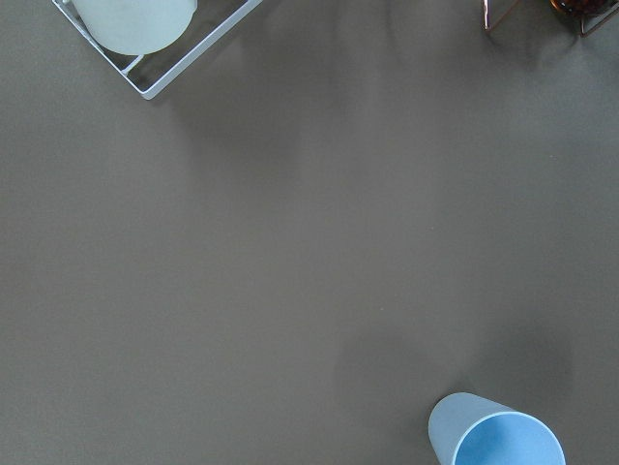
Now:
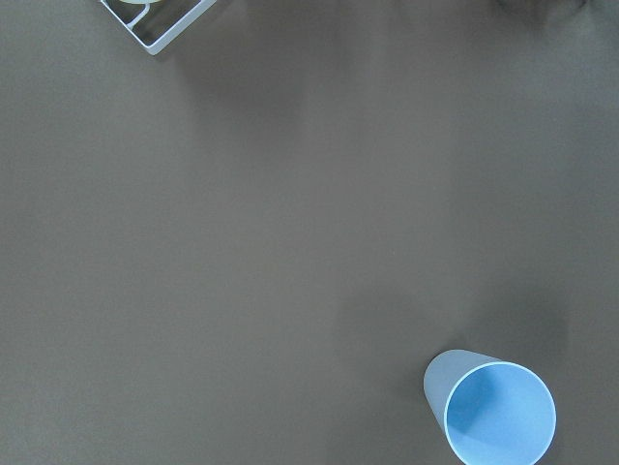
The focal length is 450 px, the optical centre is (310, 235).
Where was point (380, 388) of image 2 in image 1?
[384, 435]
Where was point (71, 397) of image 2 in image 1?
[64, 452]
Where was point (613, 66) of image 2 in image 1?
[607, 102]
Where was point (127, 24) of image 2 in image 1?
[121, 70]
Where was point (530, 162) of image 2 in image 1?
[528, 199]
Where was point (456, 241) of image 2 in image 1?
[456, 281]
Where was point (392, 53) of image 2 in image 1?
[387, 94]
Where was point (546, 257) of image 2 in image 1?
[548, 295]
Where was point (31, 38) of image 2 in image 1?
[25, 85]
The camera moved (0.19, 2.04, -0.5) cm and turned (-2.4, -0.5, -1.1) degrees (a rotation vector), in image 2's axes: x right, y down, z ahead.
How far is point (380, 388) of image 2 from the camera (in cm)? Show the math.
Match in image 1: (384, 435)
Lens distortion: small
With the camera's turn undone = (384, 435) rotated by (2.4, 0.5, 1.1) degrees = (383, 414)
Disparity in y = 414 − 388 = 26 px
Pixels from centre = 414 − 235 = 179 px
Depth = (focal length × move down − pixels from centre × move ahead) / disparity = (450 × 2.04 − 179 × (-0.5)) / 26 = (918 − (-89.5)) / 26 = 1007.5 / 26 = 38.8 cm
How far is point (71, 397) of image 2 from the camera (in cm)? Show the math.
Match in image 1: (64, 452)
Lens distortion: small
With the camera's turn undone = (64, 452) rotated by (2.4, 0.5, 1.1) degrees = (70, 424)
Disparity in y = 424 − 397 = 27 px
Pixels from centre = 424 − 235 = 189 px
Depth = (focal length × move down − pixels from centre × move ahead) / disparity = (450 × 2.04 − 189 × (-0.5)) / 27 = (918 − (-94.5)) / 27 = 1012.5 / 27 = 37.5 cm
